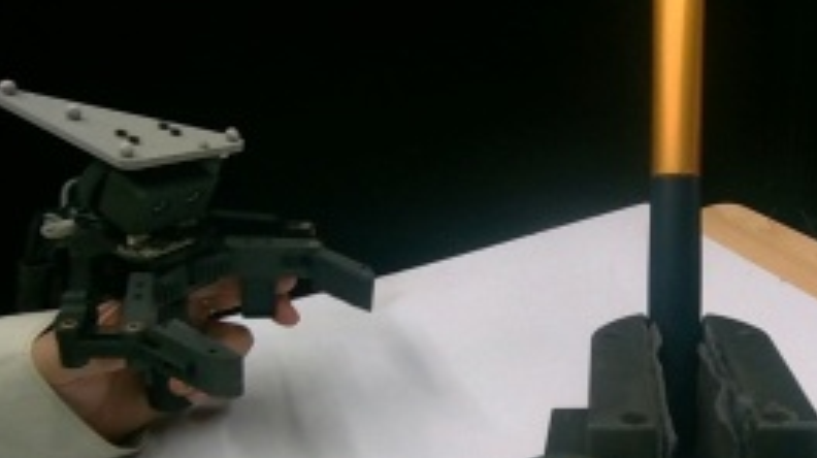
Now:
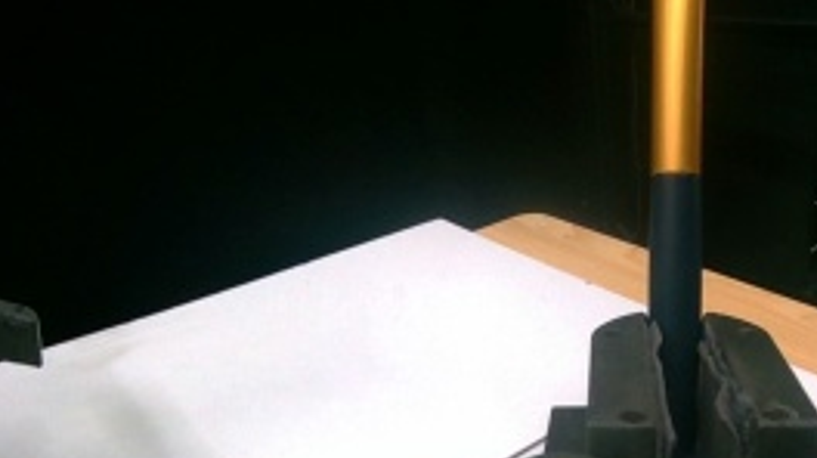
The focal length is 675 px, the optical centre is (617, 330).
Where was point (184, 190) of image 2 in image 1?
[431, 156]
